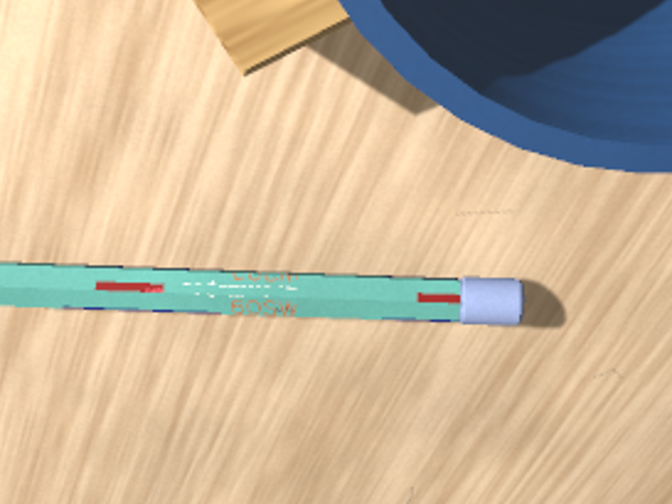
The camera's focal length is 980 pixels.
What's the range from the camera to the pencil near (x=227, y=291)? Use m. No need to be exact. Its depth is about 0.21m.
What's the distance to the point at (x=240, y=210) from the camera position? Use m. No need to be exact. It's roughly 0.21m from the lens.
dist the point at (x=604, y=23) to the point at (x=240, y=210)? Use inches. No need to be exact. Close to 4in.
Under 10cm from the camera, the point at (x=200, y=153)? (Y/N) N
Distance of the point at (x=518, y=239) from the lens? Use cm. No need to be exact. Roughly 21cm.
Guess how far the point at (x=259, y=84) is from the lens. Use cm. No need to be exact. 19cm from the camera.
